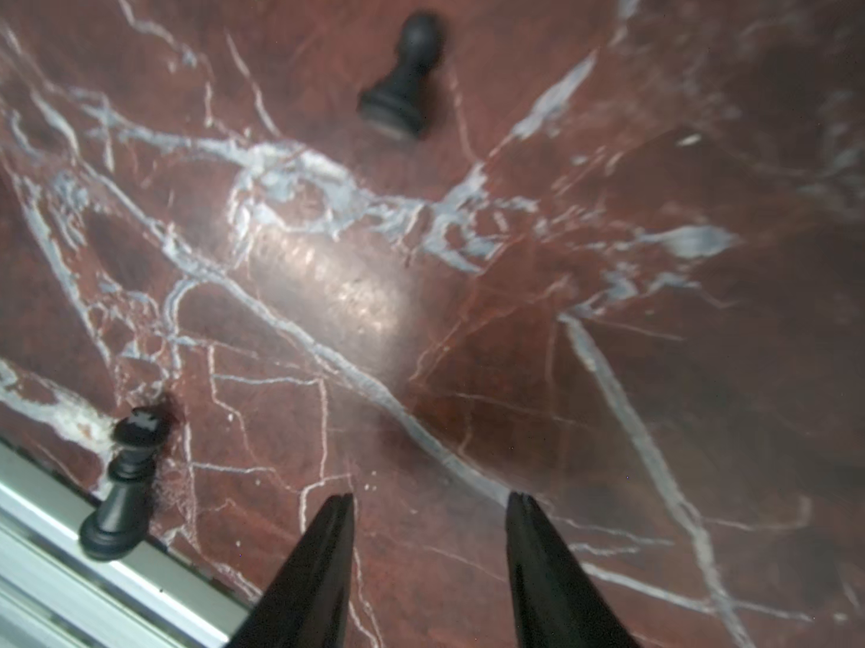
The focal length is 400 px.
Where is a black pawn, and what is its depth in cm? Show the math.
Position in the image: (387, 104)
Endpoints: (387, 133), (413, 14)
Size in the image = sqrt((413 - 387)**2 + (133 - 14)**2) = 122 px
Real size ~ 2.4 cm
Depth = focal length * real size / size in the image = 400 * 2.4 / 122 = 7.9 cm
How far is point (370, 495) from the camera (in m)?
0.122
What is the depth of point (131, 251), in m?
0.114
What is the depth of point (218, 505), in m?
0.132
